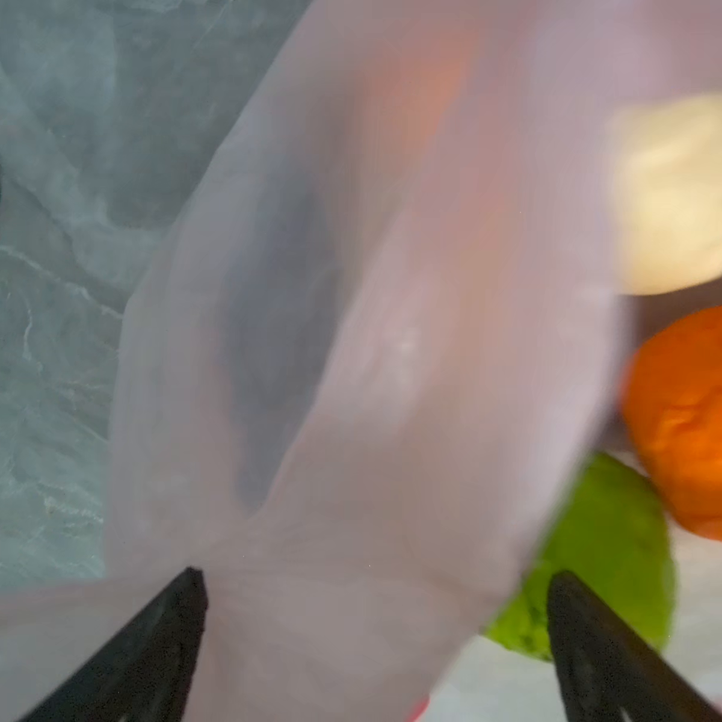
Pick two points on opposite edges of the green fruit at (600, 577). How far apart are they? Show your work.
Real size ≈ 4.0 cm
Endpoints: (545, 544), (671, 620)
Size in the image = √((671 - 545)² + (620 - 544)²) = 147 px
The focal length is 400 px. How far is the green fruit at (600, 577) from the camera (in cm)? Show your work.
Depth = focal length × real size / size in the image = 400 × 4.0 / 147 = 10.9 cm
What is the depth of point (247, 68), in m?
0.192
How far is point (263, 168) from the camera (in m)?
0.195
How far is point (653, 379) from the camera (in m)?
0.118
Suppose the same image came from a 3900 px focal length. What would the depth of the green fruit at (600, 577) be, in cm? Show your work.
Depth = focal length × real size / size in the image = 3900 × 4.0 / 147 = 106.1 cm
